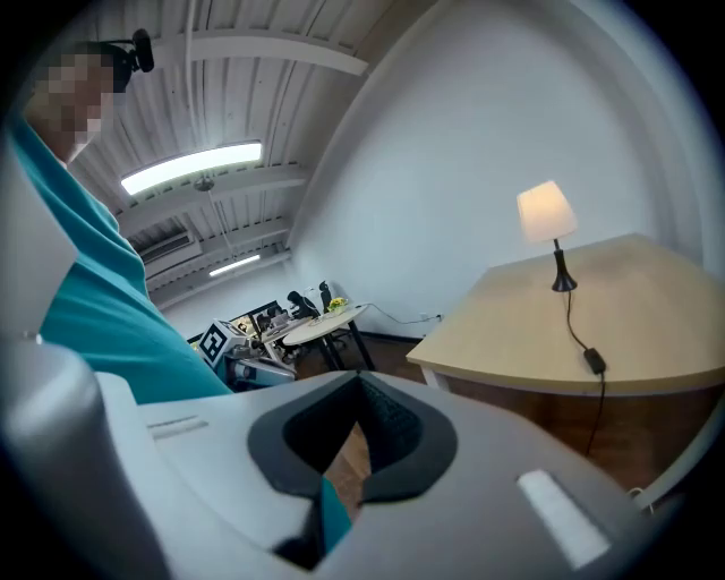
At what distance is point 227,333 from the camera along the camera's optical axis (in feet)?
0.92

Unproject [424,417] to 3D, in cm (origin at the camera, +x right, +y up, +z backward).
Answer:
(3.0, -6.2, -6.3)

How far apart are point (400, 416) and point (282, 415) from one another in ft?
0.19

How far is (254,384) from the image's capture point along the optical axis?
25.8cm

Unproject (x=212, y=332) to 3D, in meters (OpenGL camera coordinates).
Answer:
(-0.302, -0.104, -0.283)

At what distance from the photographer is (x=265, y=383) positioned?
0.26 m

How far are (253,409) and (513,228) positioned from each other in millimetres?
1356

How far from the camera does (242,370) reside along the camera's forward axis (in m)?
0.26

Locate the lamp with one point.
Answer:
[546, 214]

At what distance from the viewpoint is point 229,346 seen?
27.7cm

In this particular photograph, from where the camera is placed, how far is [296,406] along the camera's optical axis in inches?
2.61

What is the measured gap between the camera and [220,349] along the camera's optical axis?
268 millimetres

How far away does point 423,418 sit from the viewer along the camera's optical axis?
0.06 meters
